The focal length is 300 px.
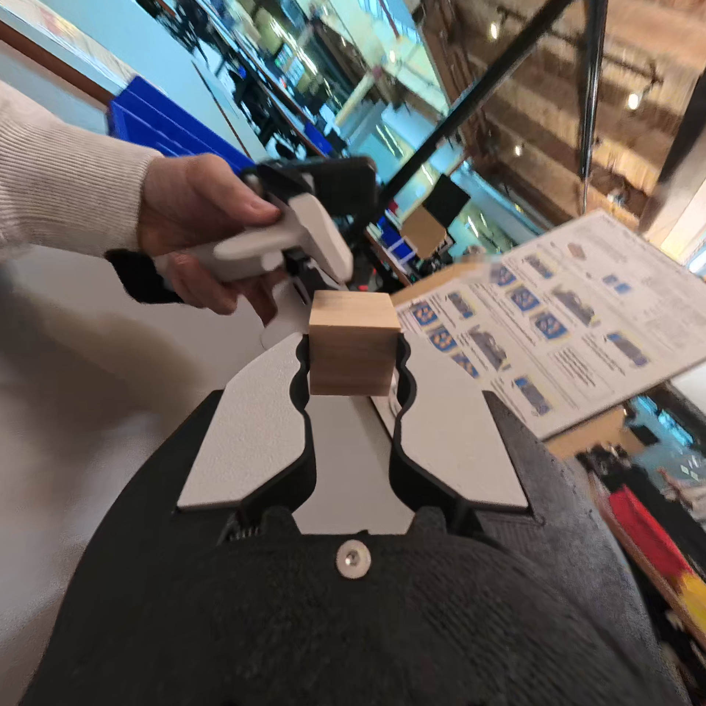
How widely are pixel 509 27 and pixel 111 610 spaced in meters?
6.13

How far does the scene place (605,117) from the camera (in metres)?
3.61

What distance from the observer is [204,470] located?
2.69 inches

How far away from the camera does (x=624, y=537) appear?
4.044 ft

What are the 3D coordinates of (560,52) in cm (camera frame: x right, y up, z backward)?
(250.5, 363.2, -357.4)

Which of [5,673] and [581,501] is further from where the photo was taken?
[5,673]

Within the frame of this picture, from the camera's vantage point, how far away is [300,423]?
0.264 feet

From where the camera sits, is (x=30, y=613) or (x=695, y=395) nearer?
(x=30, y=613)

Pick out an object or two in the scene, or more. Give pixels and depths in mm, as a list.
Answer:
- wooden cube (351, 349): 128 mm
- printed poster board (573, 317): 445 mm

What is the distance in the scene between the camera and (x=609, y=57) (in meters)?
3.12

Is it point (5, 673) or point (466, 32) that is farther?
point (466, 32)

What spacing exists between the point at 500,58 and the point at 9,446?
1148 mm

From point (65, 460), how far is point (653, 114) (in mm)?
5294

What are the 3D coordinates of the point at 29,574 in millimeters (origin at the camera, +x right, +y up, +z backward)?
(-167, -114, -153)

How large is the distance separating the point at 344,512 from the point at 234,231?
0.30m

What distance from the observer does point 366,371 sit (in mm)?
135

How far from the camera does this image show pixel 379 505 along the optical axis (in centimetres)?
37.4

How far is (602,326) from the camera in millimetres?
430
